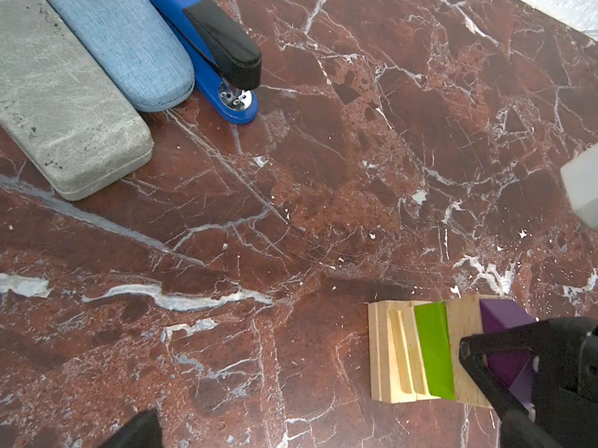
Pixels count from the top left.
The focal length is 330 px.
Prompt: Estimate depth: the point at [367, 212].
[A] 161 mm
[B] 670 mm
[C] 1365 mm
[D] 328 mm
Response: D

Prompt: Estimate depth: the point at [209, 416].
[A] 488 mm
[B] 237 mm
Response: B

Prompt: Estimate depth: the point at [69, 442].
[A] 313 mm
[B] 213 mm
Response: B

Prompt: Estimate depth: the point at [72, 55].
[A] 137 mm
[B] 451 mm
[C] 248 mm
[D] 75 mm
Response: C

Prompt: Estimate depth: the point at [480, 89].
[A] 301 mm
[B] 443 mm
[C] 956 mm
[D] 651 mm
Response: B

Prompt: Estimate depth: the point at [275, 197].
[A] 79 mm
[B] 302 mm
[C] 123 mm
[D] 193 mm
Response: B

